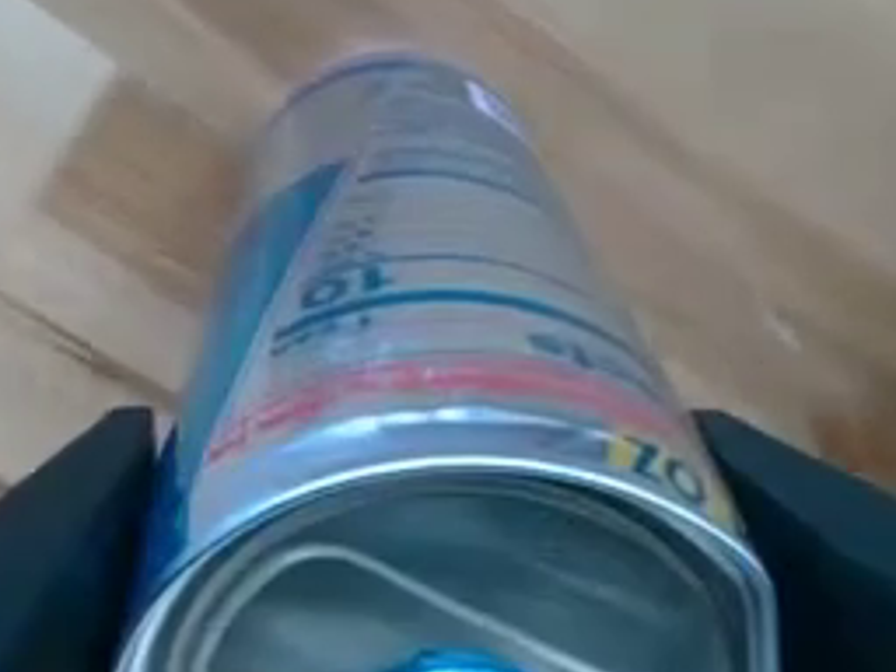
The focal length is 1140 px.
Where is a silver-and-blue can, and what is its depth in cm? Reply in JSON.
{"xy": [400, 299], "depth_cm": 9.1}
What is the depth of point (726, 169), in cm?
20.6
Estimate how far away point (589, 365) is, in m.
0.085
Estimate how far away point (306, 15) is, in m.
0.199
